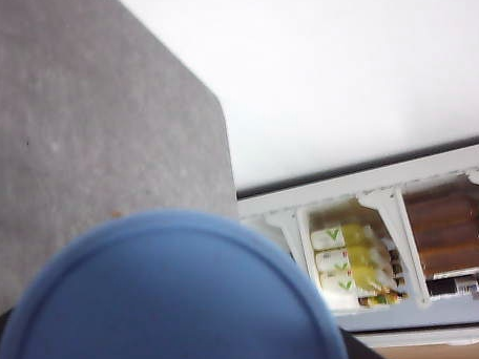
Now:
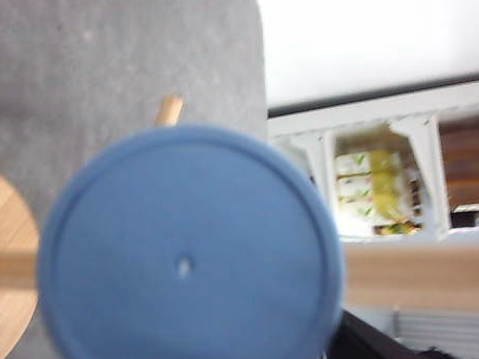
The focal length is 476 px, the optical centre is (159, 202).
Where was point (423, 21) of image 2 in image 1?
[373, 106]
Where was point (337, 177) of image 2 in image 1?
[315, 253]
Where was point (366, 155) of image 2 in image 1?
[339, 230]
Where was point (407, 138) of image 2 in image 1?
[376, 210]
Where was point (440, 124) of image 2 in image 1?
[405, 196]
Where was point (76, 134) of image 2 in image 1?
[44, 239]
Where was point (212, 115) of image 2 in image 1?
[181, 206]
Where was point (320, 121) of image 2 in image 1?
[292, 199]
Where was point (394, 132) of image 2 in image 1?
[363, 206]
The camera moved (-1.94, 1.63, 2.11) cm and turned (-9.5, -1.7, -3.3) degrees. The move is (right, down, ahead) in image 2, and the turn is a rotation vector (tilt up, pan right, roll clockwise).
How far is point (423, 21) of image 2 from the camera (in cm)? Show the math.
In image 1: (373, 106)
Lens distortion: small
Corrected for the turn = (373, 106) rotated by (9.5, 1.7, 3.3) degrees = (409, 32)
Disparity in x = 409 − 423 = -14 px
Pixels from centre = 409 − 159 = 250 px
Depth = (focal length × move right − pixels from centre × move ahead) / disparity = (476 × (-1.94) − 250 × 2.11) / (-14) = (-923.44 − 527.5) / (-14) = -1450.94 / (-14) = 103.6 cm
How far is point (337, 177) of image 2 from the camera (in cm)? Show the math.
In image 1: (315, 253)
Lens distortion: small
Corrected for the turn = (315, 253) rotated by (9.5, 1.7, 3.3) degrees = (329, 183)
Disparity in x = 329 − 337 = -8 px, too small to triangulate
Depth ≈ 164.7 cm
